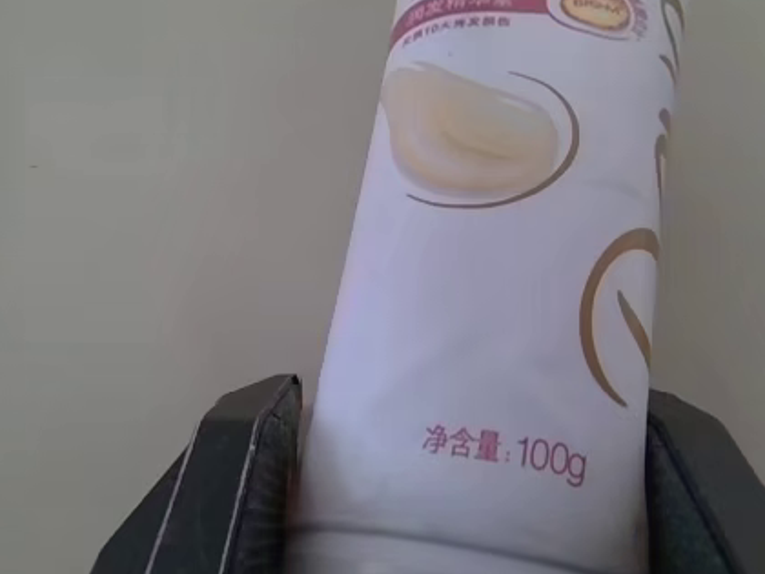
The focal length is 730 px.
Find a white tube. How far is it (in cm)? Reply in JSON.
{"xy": [467, 558], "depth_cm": 7.1}
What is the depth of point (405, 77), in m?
0.10
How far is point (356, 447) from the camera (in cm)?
7.9
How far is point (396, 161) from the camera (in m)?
0.10
